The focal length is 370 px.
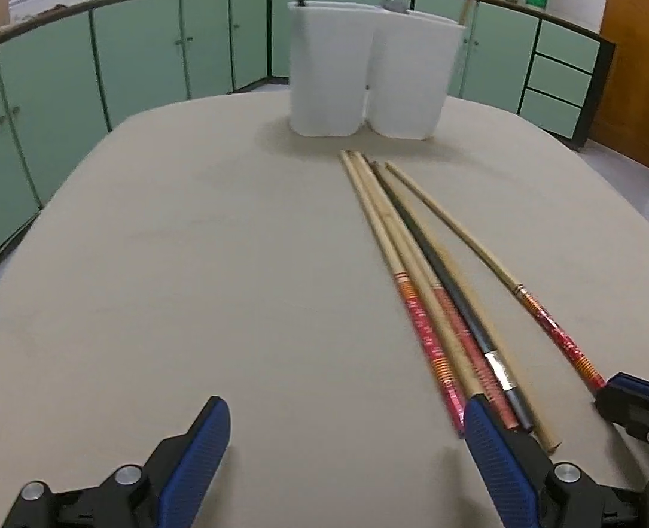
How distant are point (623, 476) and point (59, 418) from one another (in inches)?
10.06

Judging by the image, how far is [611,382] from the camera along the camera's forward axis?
124 millimetres

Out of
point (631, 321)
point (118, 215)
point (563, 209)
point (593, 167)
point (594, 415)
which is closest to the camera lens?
point (594, 415)

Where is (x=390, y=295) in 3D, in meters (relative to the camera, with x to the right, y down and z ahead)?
(0.033, 0.015, 0.181)

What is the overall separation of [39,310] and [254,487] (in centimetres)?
16.4

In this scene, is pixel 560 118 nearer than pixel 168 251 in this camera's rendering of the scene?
No

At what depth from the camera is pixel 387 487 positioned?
111 mm

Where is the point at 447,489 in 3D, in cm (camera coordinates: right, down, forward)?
(4.4, 8.1, 10.9)

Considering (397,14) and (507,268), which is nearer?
(507,268)

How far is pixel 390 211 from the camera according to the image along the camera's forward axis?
0.752 feet

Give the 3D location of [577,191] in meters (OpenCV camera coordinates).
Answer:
(0.243, -0.078, 0.291)

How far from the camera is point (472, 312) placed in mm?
169

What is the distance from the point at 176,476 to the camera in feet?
0.23

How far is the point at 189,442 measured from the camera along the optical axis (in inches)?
3.36

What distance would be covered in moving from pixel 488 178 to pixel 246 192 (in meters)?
0.20

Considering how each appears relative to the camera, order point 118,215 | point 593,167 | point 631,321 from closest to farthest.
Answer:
point 631,321, point 118,215, point 593,167

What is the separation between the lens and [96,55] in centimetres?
108.8

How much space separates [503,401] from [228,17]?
2256 mm

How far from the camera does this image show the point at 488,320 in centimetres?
16.4

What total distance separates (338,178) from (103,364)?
19.9 centimetres

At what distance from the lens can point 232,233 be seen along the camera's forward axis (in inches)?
8.49

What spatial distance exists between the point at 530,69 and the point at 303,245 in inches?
85.89
